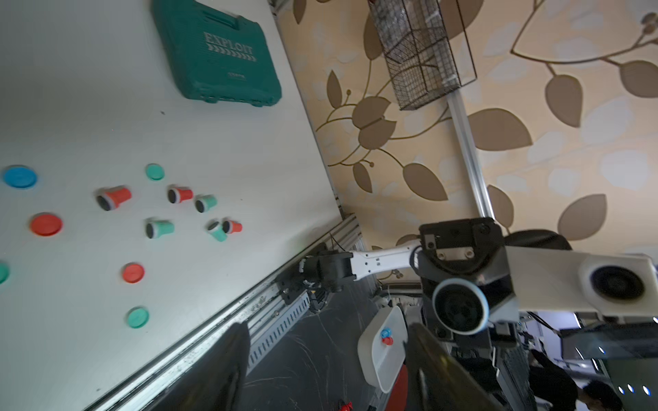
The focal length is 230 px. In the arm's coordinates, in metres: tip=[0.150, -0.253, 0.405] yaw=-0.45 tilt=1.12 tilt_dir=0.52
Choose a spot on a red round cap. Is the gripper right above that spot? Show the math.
Red round cap: pixel (133, 271)
Where the gripper would land: (120, 309)
Gap right in the image ≈ 0.003 m
Gap up in the image ≈ 0.050 m
Image right, in the arm's axes = (cos(yaw), sin(yaw)) = (cos(-0.45), sin(-0.45)) = (0.900, -0.435)
Image up, in the arm's axes = (-sin(yaw), cos(yaw)) = (0.435, 0.900)
Move = gap right · image right + gap up · image up = 0.003 · (0.900, -0.435) + 0.050 · (0.435, 0.900) = (0.024, 0.044) m
Target = tip + move = (0.150, -0.253) + (0.024, 0.044) = (0.174, -0.209) m
Distance to move = √(0.024² + 0.044²) = 0.050 m
Lined up (within 0.02 m)? 0.050 ≥ 0.02, so no
